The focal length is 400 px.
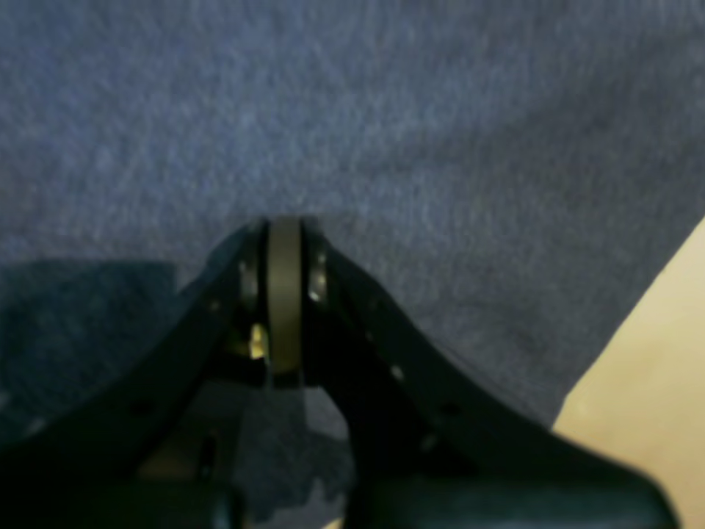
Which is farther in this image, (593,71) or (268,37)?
(593,71)

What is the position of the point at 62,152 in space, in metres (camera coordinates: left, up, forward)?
(0.079, 0.031, 0.103)

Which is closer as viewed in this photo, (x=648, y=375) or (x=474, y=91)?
(x=474, y=91)

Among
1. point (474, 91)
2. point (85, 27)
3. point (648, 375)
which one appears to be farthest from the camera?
point (648, 375)

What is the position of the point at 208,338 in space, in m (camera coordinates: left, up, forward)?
(0.026, -0.013, 0.071)

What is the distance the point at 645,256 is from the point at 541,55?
98 mm

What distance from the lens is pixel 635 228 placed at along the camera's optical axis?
176 millimetres

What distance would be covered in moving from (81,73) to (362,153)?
3.16 inches

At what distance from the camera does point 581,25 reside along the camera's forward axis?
0.149 m

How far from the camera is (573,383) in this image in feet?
0.588

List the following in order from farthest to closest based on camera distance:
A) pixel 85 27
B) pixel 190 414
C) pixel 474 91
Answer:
pixel 474 91
pixel 85 27
pixel 190 414

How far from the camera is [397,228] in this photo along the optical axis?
5.31 inches

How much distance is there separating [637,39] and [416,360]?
16.7 centimetres

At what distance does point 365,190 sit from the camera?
13.0 centimetres

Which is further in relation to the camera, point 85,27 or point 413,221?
point 413,221

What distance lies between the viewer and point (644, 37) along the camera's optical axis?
0.162 meters

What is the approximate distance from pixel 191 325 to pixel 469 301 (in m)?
0.106

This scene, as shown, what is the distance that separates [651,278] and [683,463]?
12.1cm

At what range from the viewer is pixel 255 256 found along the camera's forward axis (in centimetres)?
9.4

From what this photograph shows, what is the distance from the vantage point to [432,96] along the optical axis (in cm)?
13.1

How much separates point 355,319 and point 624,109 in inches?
5.98

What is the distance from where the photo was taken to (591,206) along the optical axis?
0.534ft

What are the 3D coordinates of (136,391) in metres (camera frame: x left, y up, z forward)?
(0.032, -0.019, 0.057)
